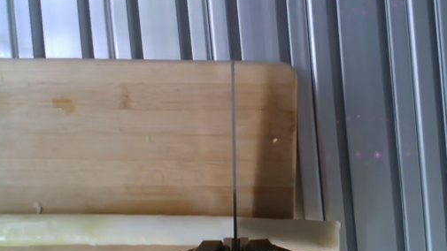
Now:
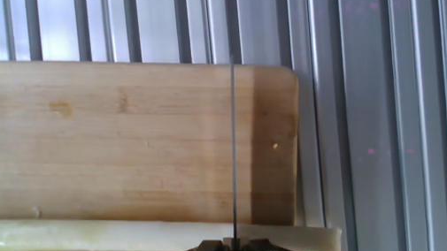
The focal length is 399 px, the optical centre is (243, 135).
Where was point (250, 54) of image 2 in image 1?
[250, 51]
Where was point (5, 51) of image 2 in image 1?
[8, 49]
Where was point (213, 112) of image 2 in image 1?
[214, 108]
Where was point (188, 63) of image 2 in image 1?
[189, 59]
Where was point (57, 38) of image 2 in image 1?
[60, 36]
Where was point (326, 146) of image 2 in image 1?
[324, 141]
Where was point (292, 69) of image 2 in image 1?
[291, 65]
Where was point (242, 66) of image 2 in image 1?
[242, 63]
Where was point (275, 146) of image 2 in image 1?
[275, 140]
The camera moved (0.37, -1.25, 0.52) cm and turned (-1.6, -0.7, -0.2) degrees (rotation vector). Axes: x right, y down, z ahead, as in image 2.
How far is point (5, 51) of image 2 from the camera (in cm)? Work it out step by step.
Match in image 1: (8, 49)
Lens distortion: small
Corrected for the turn = (8, 49) rotated by (1.6, 0.7, 0.2) degrees = (13, 37)
Disparity in y = 37 - 51 = -14 px
Pixels from centre = 37 - 135 = -98 px
Depth = (focal length * move down - pixels from centre * move ahead) / disparity = (399 * (-1.25) - (-98) * 0.52) / (-14) = (-498.75 - (-50.96)) / (-14) = -447.79 / (-14) = 32.0 cm
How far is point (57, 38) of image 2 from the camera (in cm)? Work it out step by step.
Match in image 1: (60, 36)
Lens distortion: small
Corrected for the turn = (60, 36) rotated by (1.6, 0.7, 0.2) degrees = (65, 24)
Disparity in y = 24 - 38 = -14 px
Pixels from centre = 24 - 135 = -111 px
Depth = (focal length * move down - pixels from centre * move ahead) / disparity = (399 * (-1.25) - (-111) * 0.52) / (-14) = (-498.75 - (-57.72)) / (-14) = -441.03 / (-14) = 31.5 cm
